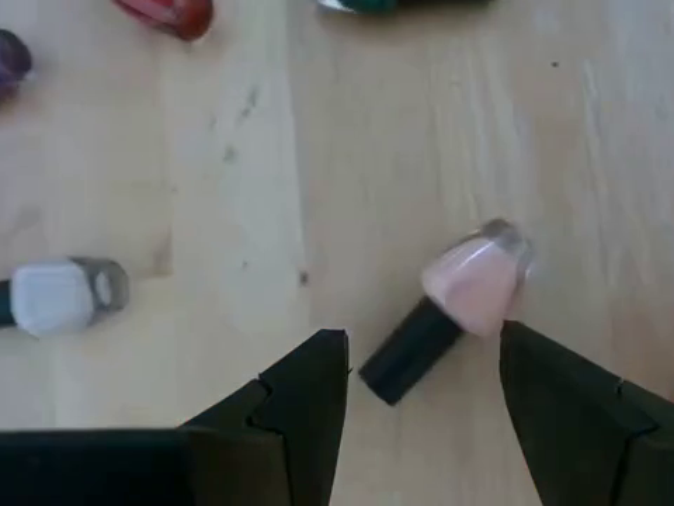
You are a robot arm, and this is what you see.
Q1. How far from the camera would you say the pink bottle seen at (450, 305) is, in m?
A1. approximately 0.125 m

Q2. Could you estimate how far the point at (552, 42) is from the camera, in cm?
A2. approximately 14.1 cm

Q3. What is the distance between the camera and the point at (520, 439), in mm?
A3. approximately 90 mm

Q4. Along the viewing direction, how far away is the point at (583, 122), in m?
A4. approximately 0.137 m

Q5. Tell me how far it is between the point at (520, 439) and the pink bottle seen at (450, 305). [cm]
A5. approximately 4.3 cm

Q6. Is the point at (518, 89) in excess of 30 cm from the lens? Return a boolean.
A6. false

